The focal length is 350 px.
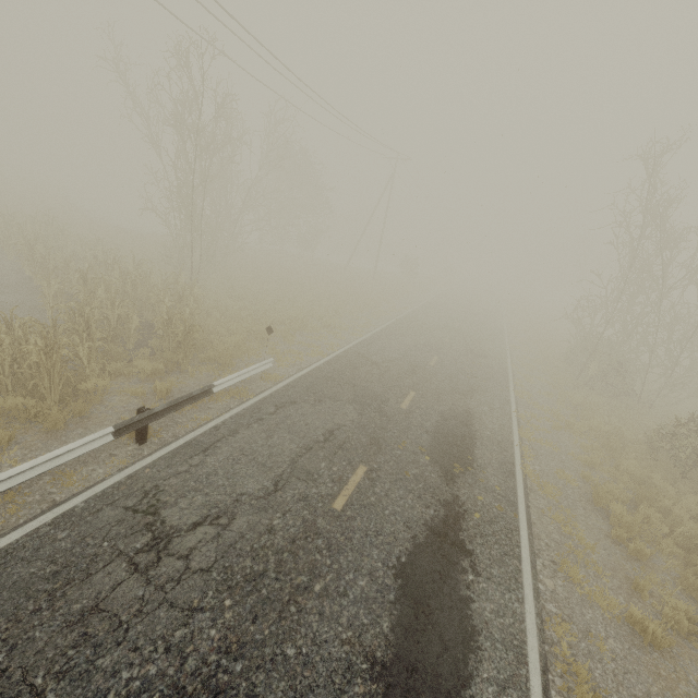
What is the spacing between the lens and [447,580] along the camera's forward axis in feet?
19.4

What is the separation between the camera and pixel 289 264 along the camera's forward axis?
31.8m

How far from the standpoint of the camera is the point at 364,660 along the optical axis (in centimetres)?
450

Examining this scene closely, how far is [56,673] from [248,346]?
10.2 metres

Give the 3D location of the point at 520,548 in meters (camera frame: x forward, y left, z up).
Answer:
(7.07, -3.48, -4.03)

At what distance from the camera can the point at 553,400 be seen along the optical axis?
16.2 meters

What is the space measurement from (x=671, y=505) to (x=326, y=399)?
33.1ft

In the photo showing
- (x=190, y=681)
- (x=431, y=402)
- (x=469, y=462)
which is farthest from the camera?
(x=431, y=402)

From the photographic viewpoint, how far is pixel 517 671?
4.91 meters

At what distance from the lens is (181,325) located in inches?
404

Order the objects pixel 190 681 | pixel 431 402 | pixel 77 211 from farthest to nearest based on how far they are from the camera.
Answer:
pixel 77 211 → pixel 431 402 → pixel 190 681

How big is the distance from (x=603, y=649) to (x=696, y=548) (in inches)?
222

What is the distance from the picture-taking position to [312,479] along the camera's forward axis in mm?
7285

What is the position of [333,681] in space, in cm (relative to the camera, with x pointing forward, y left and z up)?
(422, 19, -401)

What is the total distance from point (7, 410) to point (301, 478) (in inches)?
237

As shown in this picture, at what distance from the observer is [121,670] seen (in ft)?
12.6

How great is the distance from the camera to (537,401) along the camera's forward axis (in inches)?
611

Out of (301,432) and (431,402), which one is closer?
(301,432)

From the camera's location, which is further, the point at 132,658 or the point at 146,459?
the point at 146,459

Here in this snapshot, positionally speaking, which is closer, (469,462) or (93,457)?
(93,457)

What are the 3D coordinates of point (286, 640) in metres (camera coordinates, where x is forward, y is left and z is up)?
(4.48, 0.81, -3.75)

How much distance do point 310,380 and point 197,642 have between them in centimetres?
790
